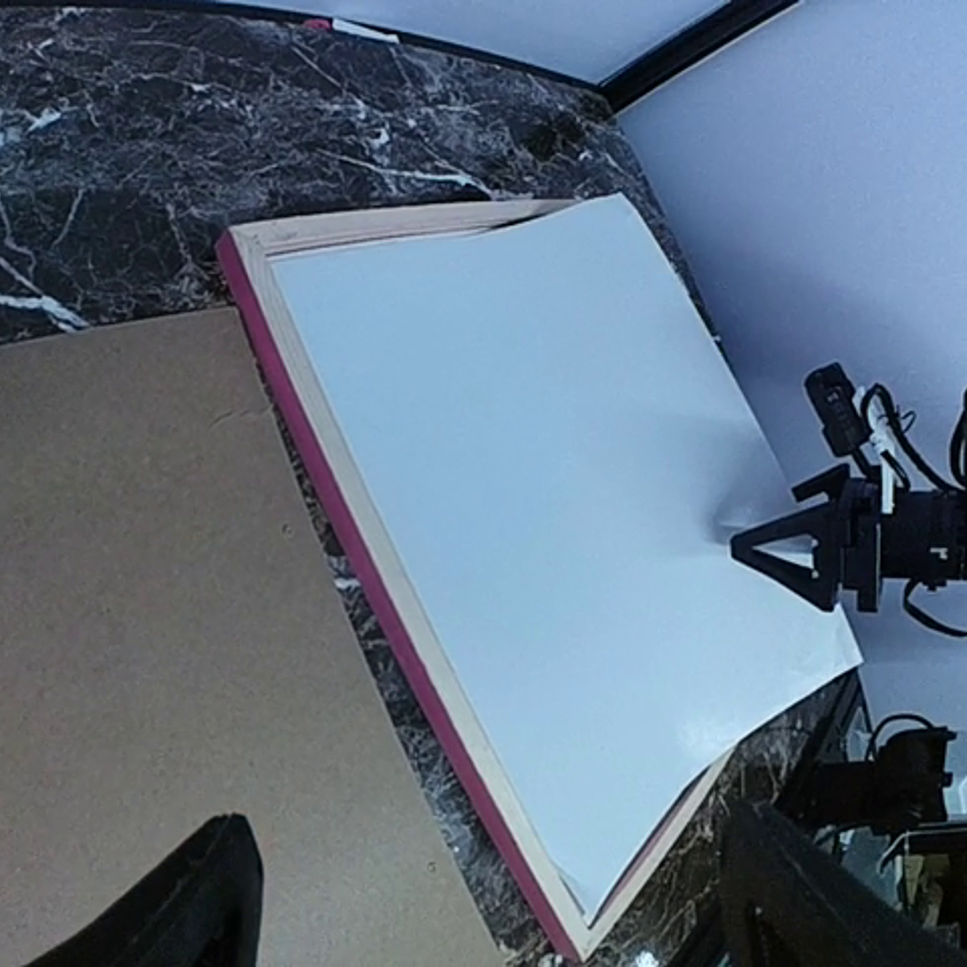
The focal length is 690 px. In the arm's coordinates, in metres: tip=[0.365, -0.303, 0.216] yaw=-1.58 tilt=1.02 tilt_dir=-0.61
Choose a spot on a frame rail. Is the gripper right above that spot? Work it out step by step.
Frame rail: pixel (355, 546)
Going straight down, the gripper lands at: (144, 766)
Offset right in the picture ≈ 0.090 m
Offset up in the picture ≈ 0.104 m
Picture right, in the arm's axes = (cos(yaw), sin(yaw)) = (cos(-1.58), sin(-1.58)) = (-0.009, -1.000)
Picture up, in the arm's axes = (-sin(yaw), cos(yaw)) = (1.000, -0.009)
Move = offset right × picture right + offset up × picture up = 0.090 × (-0.009, -1.000) + 0.104 × (1.000, -0.009) = (0.103, -0.091) m
Target = tip + move = (0.365, -0.303) + (0.103, -0.091) = (0.468, -0.394) m
Distance to move = √(0.103² + (-0.091)²) = 0.137 m
Lined up (within 0.02 m)? 0.137 ≥ 0.02, so no
